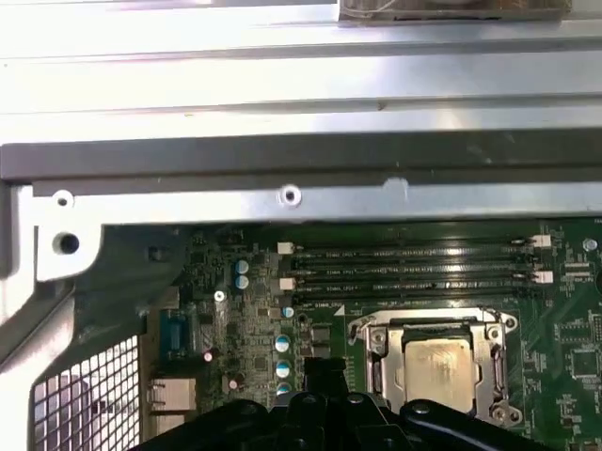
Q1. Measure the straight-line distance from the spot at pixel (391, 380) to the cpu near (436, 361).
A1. Approximately 1.1in

